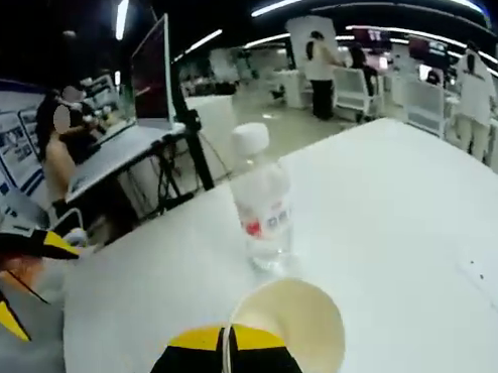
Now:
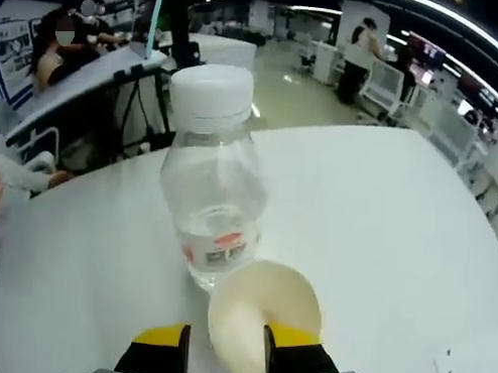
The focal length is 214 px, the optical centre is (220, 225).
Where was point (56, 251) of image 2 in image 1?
[133, 286]
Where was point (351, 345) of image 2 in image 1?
[383, 275]
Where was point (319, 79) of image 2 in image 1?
[294, 106]
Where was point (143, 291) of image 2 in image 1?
[222, 287]
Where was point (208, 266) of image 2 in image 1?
[269, 231]
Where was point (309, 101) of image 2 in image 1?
[293, 130]
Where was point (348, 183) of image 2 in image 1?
[340, 178]
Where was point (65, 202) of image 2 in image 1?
[127, 252]
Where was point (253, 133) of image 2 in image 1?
[260, 168]
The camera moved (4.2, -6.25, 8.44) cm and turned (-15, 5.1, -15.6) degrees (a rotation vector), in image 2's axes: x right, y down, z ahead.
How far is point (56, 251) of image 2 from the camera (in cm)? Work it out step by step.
In image 1: (133, 286)
Lens distortion: too large to triangulate
Estimated depth ≈ 22.2 cm
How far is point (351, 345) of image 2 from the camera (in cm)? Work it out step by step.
In image 1: (383, 275)
Lens distortion: too large to triangulate
Estimated depth ≈ 15.7 cm
